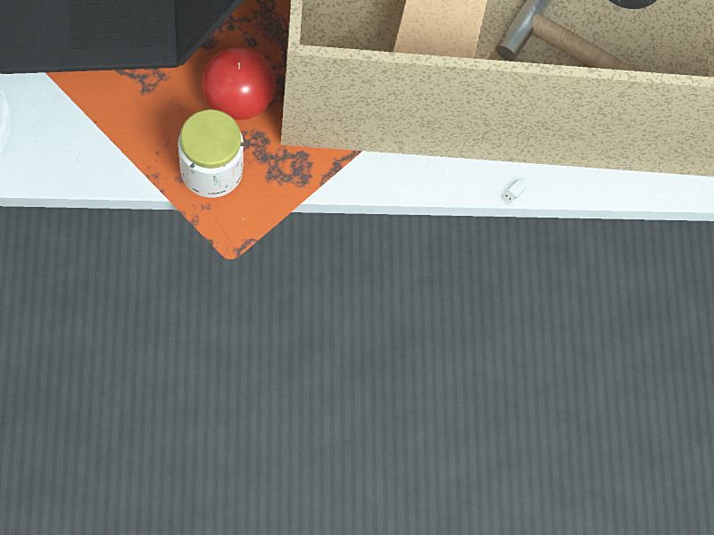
- Which of the USB stick at (514, 191) or point (244, 333) is the shorter distance from the camera?
= USB stick at (514, 191)
- How far does the camera sit from the jar at (211, 153), in centimetres? Leave out the unit.
= 148
- Along the viewing direction, how far away is point (69, 70), in centimetres? Leave out the unit.
= 160
- For this image, determine the depth of point (200, 2). Give it in centimetres. Leave out the unit.
= 156
- What's the camera's distance to point (563, 274), in centimetres? Leave out the unit.
= 226
